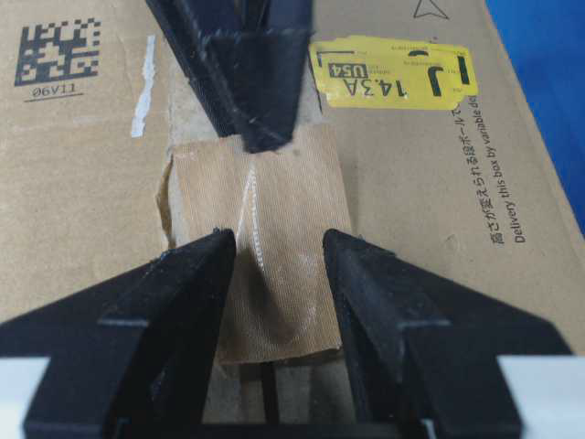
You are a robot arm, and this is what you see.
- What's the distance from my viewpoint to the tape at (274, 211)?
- 16.1 centimeters
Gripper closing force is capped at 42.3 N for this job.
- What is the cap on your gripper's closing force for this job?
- The closing force is capped at 42.3 N.
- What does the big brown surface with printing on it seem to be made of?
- Corrugated cardboard
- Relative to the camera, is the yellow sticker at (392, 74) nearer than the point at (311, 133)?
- No
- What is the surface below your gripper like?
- It is a brown cardboard surface with printed markings and a ribbed tan patch on it.
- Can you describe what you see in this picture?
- My dark gripper fingers are over a brown cardboard surface with a ribbed tan patch, a yellow sticker, a black square code and some printed text.
